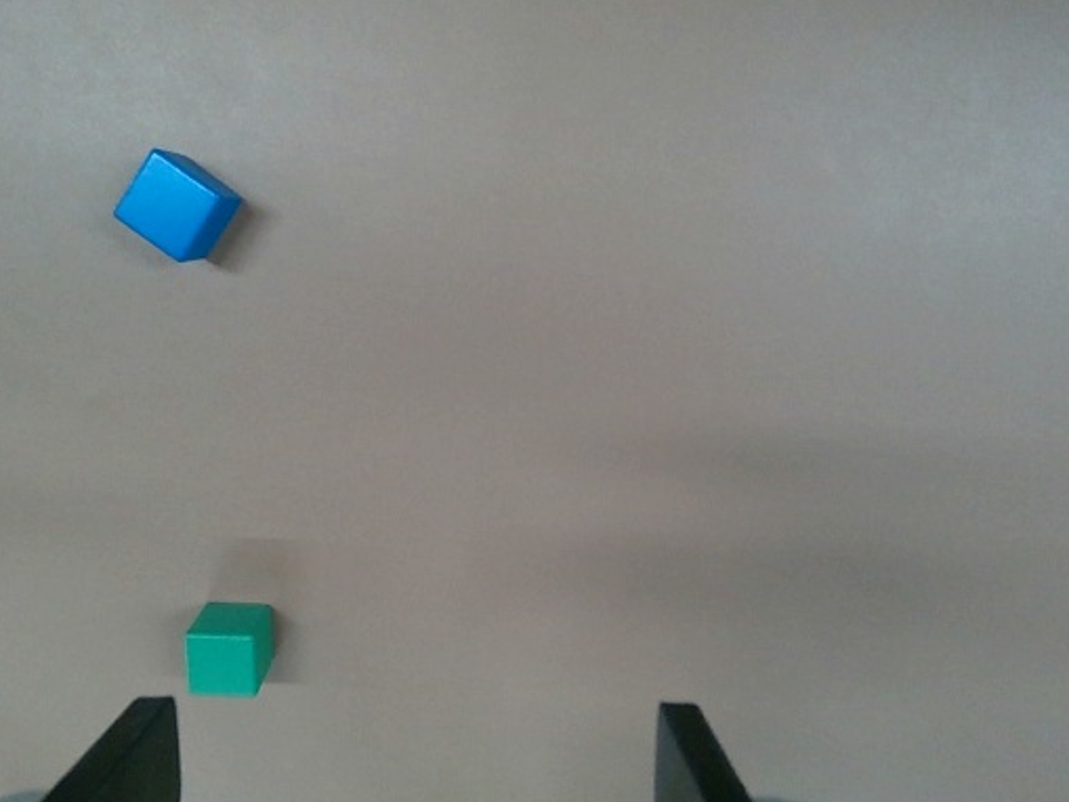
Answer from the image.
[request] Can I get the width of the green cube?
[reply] 62 millimeters.
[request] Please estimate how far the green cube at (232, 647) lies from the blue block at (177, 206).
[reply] 301 millimeters.
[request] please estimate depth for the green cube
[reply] 573 millimeters.
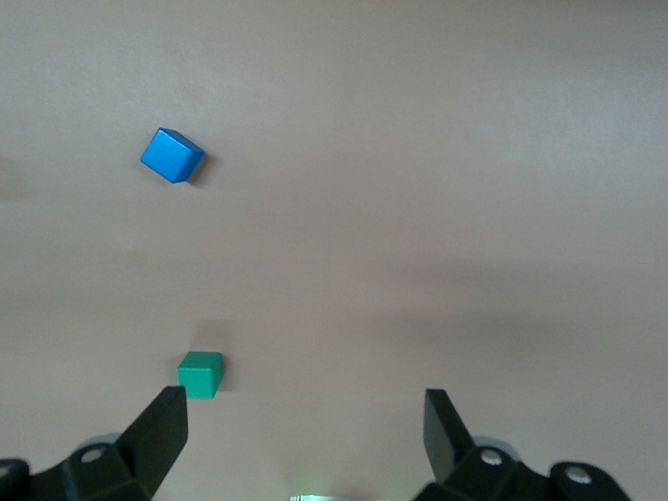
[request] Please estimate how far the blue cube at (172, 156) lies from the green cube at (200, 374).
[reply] 301 millimeters.
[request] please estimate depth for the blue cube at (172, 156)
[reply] 494 millimeters.
